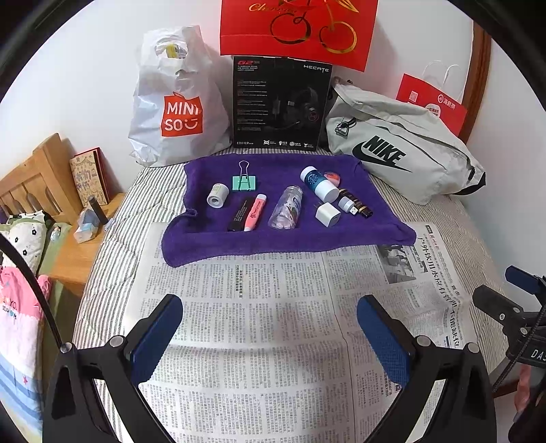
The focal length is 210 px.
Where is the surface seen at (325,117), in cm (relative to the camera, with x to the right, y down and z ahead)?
(13.8, -30.0, 45.2)

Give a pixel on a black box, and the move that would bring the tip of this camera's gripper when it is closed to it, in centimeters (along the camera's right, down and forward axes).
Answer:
(280, 102), offset (2.3, -33.1, 26.2)

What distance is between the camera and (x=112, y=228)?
0.306 m

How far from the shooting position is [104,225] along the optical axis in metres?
0.526

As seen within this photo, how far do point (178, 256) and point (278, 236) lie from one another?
0.453ft

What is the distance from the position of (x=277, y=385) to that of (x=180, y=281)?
176 mm

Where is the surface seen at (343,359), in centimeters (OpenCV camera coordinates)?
(8.2, 13.8, 19.6)

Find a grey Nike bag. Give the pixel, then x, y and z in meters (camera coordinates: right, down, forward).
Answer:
[403, 157], at (0.285, -0.170, 0.360)

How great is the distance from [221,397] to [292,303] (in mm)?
141

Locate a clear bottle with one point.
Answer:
[287,211]

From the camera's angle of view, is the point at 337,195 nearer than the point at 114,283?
No

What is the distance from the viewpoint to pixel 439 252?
0.999 ft

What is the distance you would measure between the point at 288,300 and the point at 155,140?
402 millimetres

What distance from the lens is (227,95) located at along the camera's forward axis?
0.394 metres

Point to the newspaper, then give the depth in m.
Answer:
(273, 323), 0.229 m

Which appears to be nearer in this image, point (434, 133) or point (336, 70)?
point (434, 133)

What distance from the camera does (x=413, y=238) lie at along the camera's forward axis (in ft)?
1.013

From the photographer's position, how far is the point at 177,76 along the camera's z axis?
0.807 feet

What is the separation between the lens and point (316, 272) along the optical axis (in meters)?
0.281

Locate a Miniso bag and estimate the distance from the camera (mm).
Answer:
(177, 102), 307 mm

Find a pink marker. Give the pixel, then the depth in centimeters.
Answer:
(255, 211), 32.2 centimeters

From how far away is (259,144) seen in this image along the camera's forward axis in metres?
0.479

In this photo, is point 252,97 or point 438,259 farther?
point 252,97
